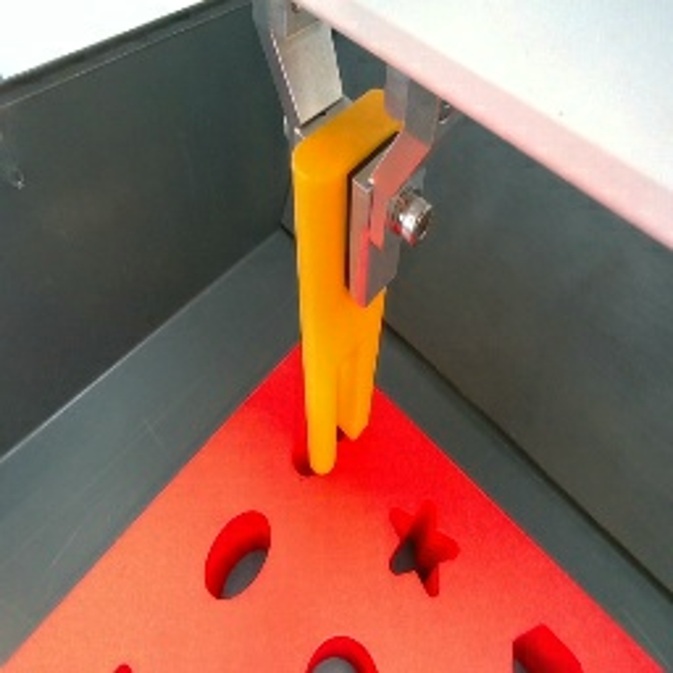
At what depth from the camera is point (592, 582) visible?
259mm

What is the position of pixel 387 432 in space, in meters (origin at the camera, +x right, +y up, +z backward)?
(0.035, -0.043, -0.245)

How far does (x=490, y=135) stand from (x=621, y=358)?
0.15m

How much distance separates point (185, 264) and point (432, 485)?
9.08 inches

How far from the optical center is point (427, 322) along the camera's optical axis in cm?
32.7

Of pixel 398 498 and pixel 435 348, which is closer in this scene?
pixel 398 498

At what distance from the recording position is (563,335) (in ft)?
0.92

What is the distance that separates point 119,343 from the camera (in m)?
0.31

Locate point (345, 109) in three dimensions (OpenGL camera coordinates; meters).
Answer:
(0.005, 0.055, -0.131)

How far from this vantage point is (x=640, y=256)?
0.26 meters

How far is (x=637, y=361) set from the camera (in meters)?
0.26

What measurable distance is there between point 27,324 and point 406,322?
0.880ft

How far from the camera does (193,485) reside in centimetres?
22.3

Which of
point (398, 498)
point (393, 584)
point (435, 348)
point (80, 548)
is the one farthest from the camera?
point (435, 348)

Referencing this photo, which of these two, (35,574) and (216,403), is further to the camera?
(216,403)

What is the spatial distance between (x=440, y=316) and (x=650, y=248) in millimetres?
136

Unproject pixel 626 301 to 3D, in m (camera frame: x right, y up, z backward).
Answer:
(0.192, 0.017, -0.261)

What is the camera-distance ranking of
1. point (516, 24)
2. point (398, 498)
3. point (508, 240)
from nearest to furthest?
point (516, 24) → point (398, 498) → point (508, 240)

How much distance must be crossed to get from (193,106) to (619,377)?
0.32 meters

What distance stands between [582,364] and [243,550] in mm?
237

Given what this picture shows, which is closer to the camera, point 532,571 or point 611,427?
point 532,571

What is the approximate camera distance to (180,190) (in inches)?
12.28

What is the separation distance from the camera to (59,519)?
0.846ft
